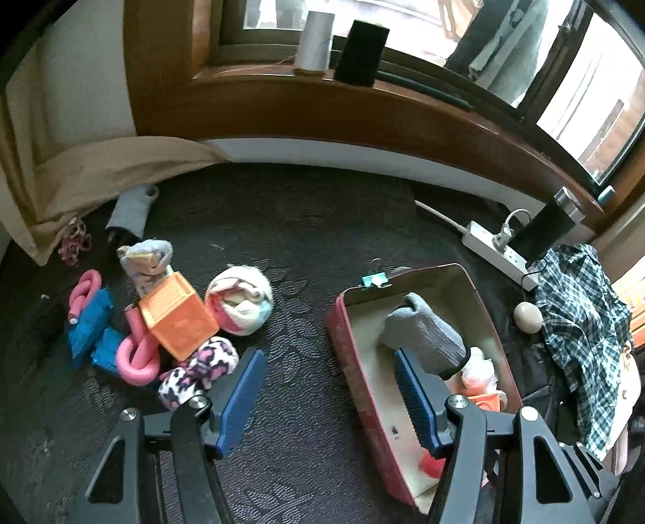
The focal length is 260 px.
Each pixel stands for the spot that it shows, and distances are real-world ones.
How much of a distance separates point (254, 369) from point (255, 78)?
365 millimetres

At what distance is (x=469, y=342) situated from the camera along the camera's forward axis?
0.925 ft

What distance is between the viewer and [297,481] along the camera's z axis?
0.18 metres

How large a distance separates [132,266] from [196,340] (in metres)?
0.09

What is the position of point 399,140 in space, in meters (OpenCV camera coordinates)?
(0.133, -0.217, 0.399)

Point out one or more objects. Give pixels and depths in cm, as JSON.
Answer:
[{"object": "pink foam tube", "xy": [136, 354], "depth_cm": 17.7}, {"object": "orange cube", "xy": [178, 314], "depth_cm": 18.8}, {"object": "sock ball", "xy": [240, 300], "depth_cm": 23.3}, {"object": "spotted sock roll", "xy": [198, 372], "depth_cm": 18.5}]

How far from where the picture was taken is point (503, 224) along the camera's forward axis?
0.38 meters

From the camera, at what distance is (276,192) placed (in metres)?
0.37

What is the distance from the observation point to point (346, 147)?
16.12 inches

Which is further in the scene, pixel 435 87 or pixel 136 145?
pixel 435 87

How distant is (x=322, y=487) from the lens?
0.574ft

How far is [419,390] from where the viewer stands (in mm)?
80

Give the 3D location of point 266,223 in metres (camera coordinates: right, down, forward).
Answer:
(-0.076, -0.053, 0.337)

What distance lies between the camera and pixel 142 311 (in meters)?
0.19

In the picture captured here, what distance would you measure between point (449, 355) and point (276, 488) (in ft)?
0.72

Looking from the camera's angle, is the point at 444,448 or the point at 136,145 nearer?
the point at 444,448

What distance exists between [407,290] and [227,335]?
21.9cm

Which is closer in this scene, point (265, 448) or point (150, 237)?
point (265, 448)
